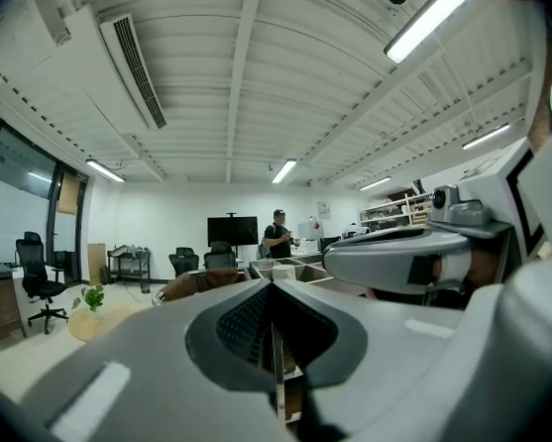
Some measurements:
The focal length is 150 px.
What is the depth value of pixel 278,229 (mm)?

2348 mm

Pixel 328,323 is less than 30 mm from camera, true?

no

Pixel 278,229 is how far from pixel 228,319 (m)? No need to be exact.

2.28 m

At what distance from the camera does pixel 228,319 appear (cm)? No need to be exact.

7 cm

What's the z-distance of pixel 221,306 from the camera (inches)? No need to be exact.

3 in

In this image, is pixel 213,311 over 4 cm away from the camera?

yes

